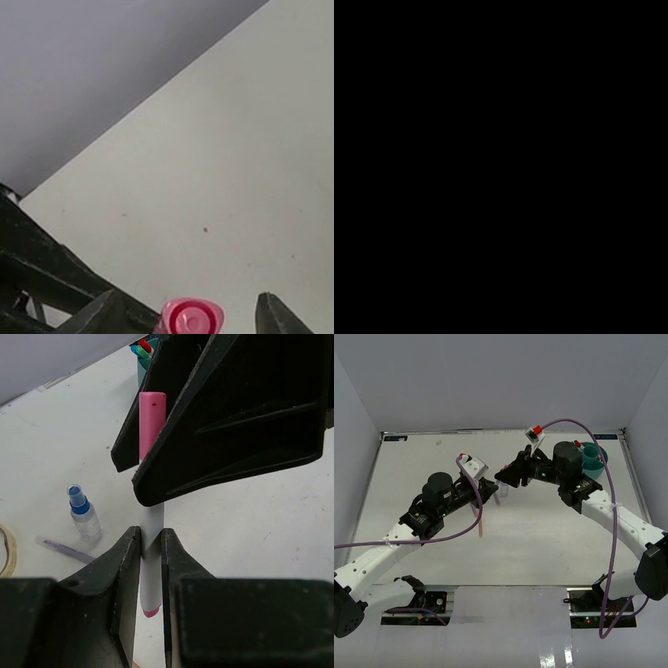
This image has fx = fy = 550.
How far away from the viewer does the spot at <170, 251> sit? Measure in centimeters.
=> 56.9 centimetres
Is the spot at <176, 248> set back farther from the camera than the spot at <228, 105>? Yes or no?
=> no
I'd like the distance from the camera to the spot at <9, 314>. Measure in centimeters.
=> 15.8 centimetres
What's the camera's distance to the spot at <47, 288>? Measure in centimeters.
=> 17.1 centimetres
